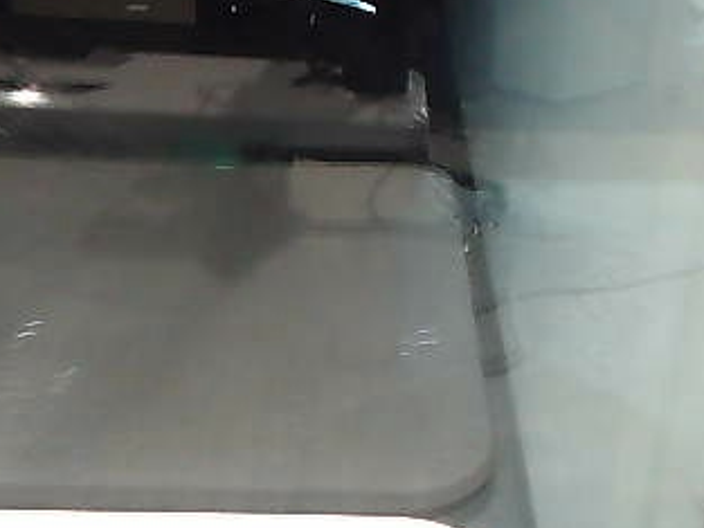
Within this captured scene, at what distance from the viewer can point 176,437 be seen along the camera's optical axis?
1.639ft

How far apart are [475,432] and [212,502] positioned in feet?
0.438

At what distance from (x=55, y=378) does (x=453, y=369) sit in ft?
0.685

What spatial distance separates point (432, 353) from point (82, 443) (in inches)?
7.62

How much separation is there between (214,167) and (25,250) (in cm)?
20.3

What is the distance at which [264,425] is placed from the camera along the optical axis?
1.666ft

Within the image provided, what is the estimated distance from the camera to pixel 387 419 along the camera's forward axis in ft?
1.678

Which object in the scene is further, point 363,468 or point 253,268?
point 253,268

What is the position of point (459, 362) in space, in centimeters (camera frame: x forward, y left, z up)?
(56.4, -6.0, -5.5)

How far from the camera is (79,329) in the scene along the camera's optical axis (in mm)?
595

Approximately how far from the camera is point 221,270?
2.206 ft

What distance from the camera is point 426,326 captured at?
60.3 centimetres

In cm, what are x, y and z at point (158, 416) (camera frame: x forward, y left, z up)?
(51.4, 9.5, -7.6)

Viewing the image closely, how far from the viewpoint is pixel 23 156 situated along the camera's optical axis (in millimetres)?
859

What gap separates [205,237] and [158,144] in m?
0.198

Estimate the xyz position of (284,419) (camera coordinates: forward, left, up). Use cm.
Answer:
(51.2, 3.4, -7.8)

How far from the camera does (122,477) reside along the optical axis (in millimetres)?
469

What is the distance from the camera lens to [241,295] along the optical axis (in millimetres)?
638

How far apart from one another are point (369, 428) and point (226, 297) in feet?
0.546
